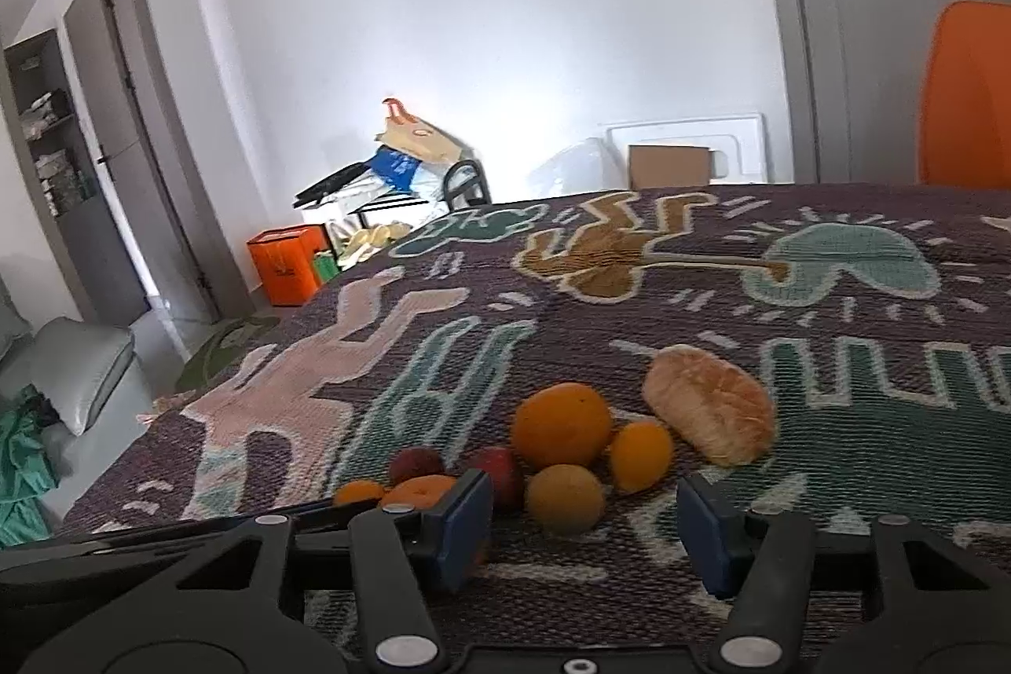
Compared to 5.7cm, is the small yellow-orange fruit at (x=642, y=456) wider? No.
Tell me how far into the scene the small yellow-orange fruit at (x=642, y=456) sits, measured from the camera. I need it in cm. 20.8
